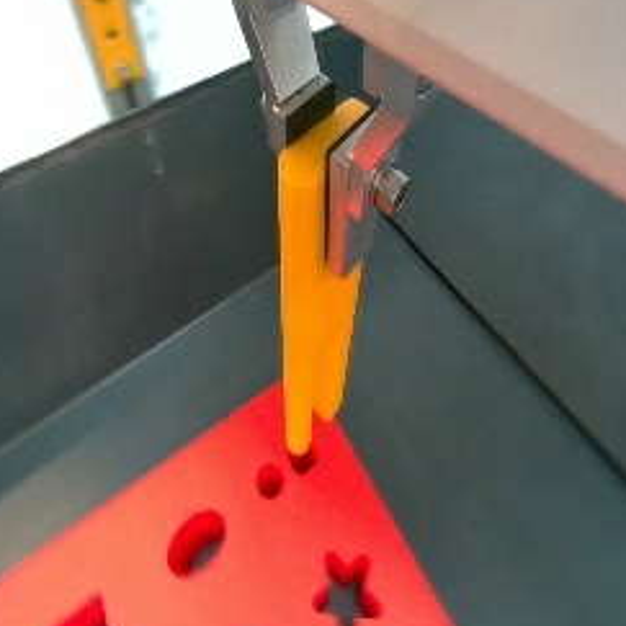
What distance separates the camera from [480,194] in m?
0.38

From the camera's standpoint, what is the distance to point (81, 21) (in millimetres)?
307

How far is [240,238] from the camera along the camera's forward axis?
0.39m

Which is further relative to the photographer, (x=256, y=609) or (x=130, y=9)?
(x=130, y=9)

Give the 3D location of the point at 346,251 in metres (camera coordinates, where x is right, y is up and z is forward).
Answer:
(0.012, 0.016, 0.143)

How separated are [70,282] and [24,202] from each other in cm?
5.6

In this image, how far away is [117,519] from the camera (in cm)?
25.3

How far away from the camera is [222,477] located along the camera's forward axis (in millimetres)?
266

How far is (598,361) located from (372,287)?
195 mm

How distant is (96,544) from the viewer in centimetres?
24.5

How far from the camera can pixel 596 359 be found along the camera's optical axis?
322 millimetres

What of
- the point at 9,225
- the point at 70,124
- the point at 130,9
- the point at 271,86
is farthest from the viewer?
the point at 70,124

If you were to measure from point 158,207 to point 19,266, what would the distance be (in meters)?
0.11

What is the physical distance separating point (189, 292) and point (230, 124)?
0.12m

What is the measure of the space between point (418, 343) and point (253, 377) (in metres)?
0.15

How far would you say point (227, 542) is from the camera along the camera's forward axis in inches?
9.68

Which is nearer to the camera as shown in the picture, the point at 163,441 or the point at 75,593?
the point at 75,593

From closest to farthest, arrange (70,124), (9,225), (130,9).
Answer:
(9,225) → (130,9) → (70,124)

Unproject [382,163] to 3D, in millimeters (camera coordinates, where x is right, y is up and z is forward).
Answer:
(20, 33, 117)

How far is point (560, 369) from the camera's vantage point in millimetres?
339

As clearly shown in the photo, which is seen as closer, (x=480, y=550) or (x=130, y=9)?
(x=480, y=550)

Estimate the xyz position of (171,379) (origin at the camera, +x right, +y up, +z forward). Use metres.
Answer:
(-0.128, -0.045, 0.360)

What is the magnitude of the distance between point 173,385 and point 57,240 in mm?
127
